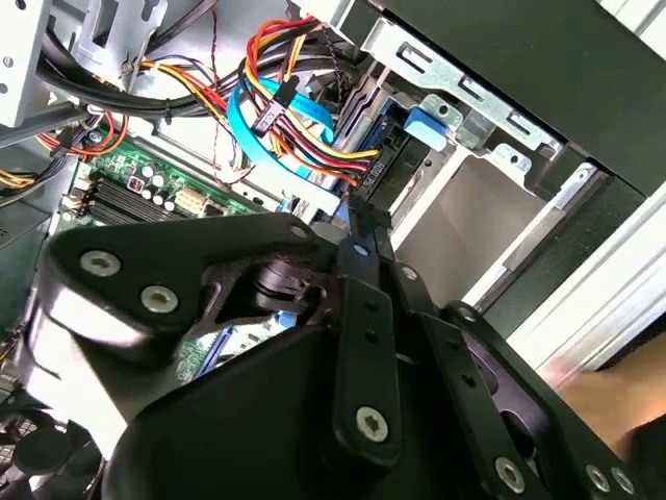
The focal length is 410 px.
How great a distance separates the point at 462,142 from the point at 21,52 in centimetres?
16.5

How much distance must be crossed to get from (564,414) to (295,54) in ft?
0.665

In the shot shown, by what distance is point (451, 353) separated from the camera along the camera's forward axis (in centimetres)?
9.2

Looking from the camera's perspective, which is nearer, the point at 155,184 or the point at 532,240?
the point at 532,240

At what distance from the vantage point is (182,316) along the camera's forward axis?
0.225 feet

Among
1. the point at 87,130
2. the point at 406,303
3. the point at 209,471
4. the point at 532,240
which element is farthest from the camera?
the point at 87,130

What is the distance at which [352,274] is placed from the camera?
0.108 meters

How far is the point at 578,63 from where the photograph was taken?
136 millimetres

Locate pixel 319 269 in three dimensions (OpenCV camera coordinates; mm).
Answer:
(-3, 6, 111)

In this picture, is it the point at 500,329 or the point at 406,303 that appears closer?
the point at 406,303

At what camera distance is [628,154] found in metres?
0.149

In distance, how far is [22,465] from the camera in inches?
11.79

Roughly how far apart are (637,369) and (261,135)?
1.513 feet

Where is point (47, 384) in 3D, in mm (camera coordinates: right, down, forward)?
(-52, 25, 75)

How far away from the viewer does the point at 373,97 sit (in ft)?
0.659

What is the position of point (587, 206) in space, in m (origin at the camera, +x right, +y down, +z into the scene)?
(0.099, -0.016, 0.159)

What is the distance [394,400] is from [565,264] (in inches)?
5.17

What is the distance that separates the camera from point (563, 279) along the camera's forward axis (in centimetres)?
17.2

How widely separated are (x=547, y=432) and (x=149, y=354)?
8.3 cm

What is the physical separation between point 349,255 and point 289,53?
0.149 meters

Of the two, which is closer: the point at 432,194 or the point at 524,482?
the point at 524,482

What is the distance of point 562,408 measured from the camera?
9.5 cm

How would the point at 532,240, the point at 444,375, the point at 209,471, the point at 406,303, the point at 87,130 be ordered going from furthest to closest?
1. the point at 87,130
2. the point at 532,240
3. the point at 406,303
4. the point at 444,375
5. the point at 209,471
